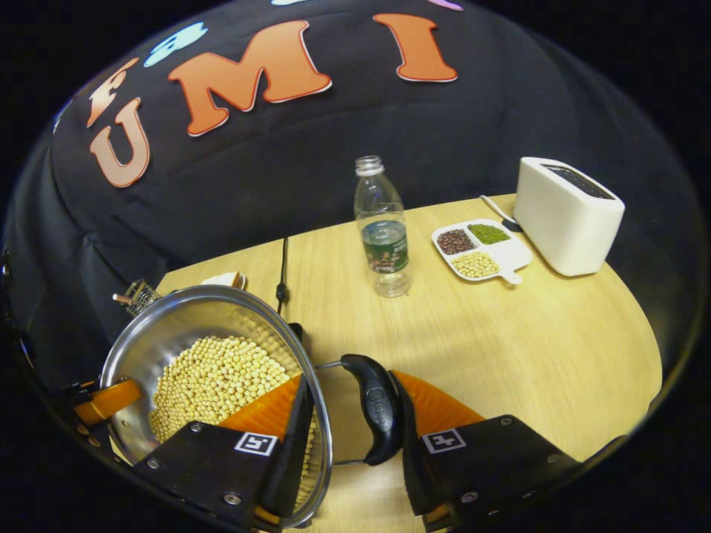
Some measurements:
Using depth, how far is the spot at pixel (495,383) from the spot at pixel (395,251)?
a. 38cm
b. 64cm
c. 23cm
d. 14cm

c.

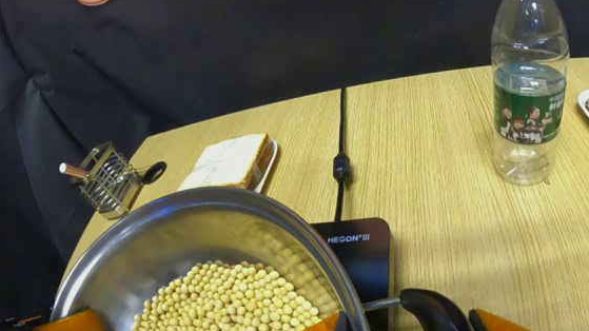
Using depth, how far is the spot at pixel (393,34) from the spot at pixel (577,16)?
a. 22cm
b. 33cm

b.

